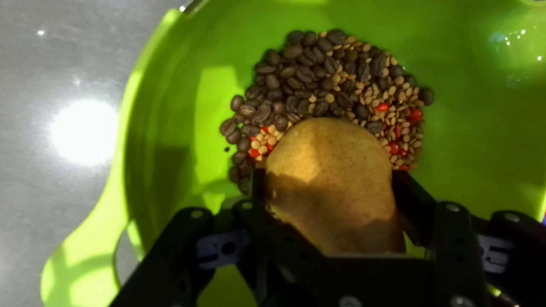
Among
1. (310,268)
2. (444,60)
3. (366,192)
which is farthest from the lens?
(444,60)

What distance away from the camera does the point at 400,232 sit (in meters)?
0.14

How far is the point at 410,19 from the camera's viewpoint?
16.5cm

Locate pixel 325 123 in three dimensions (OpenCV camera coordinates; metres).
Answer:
(0.027, -0.016, 0.164)

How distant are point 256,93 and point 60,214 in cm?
13.7

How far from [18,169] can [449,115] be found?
0.822 ft

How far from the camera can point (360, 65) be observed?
0.603 feet

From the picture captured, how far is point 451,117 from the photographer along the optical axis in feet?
0.60

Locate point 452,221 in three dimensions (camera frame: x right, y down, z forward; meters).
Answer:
(0.062, 0.023, 0.109)

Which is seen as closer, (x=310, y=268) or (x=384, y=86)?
(x=310, y=268)

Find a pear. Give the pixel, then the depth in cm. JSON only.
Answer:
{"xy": [333, 145], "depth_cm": 15.3}

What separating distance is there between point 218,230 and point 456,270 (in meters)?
0.07

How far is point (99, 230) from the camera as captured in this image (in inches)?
4.18

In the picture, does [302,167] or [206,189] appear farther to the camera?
[206,189]

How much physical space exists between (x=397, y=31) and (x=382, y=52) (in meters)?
0.01

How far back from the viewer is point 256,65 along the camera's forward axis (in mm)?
177

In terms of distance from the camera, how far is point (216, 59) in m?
0.16

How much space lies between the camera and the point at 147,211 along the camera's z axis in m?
0.13
